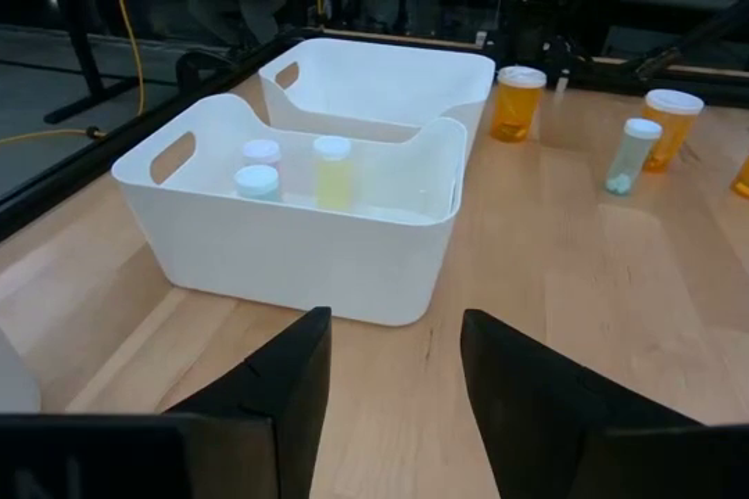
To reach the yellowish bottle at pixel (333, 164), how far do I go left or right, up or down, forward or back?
1.1 inches to the left, 0.3 inches up and 8.6 inches forward
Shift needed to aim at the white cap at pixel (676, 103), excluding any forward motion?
10.7 inches to the right and 1.8 inches up
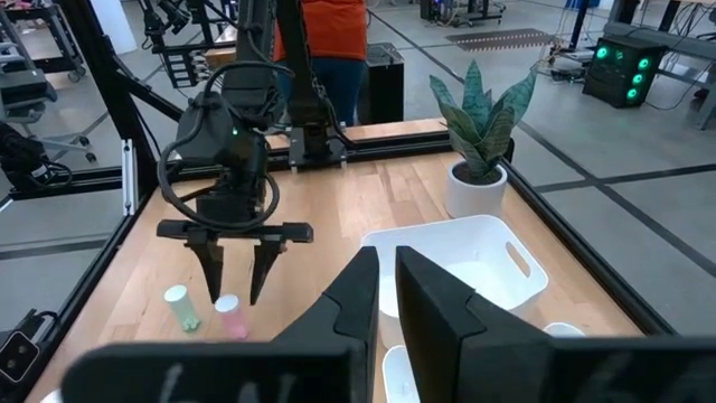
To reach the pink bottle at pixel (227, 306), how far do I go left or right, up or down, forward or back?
6.3 inches to the left, 8.1 inches down and 9.9 inches forward
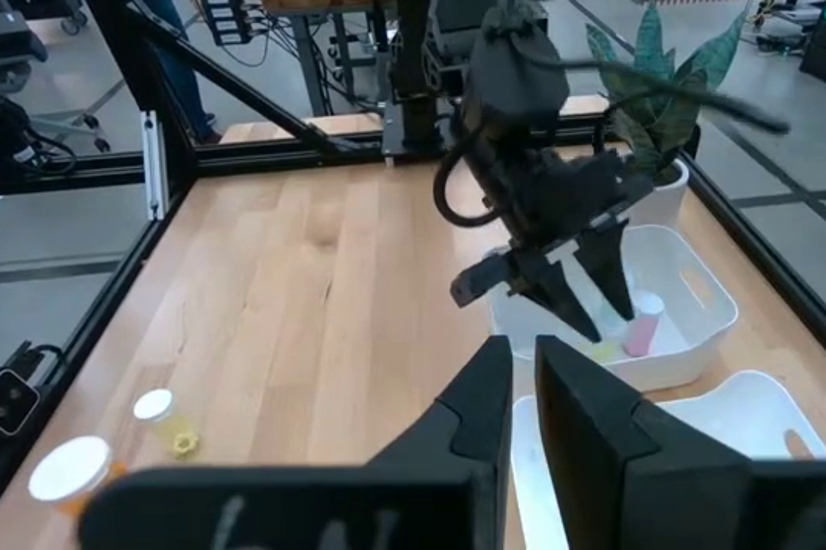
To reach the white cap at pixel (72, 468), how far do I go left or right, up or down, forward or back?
11.0 inches to the left, 7.1 inches down and 6.4 inches forward
